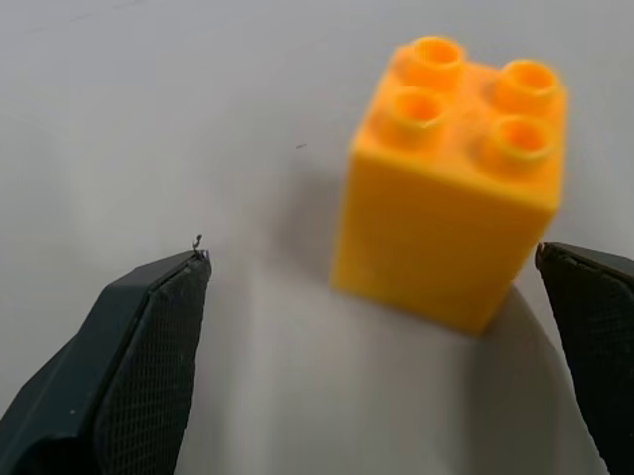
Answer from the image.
[INFO] the surface at column 417, row 343 z distance from camera: 4.2 inches
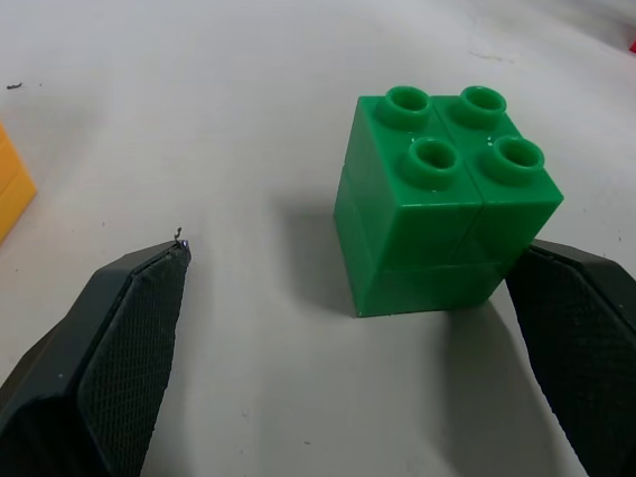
[INFO] the surface at column 471, row 57 z distance from camera: 7.4 inches
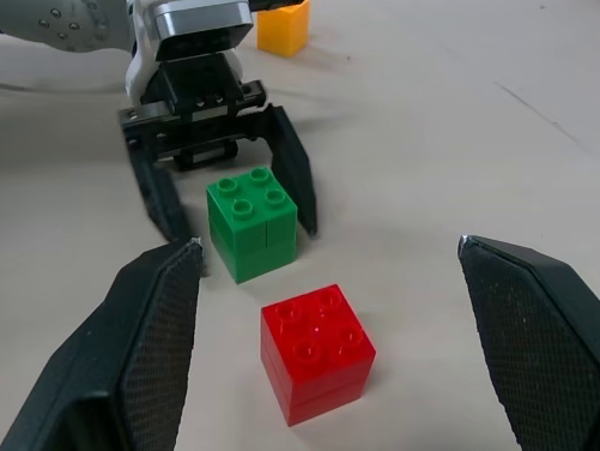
[INFO] the surface at column 147, row 16 z distance from camera: 7.2 inches
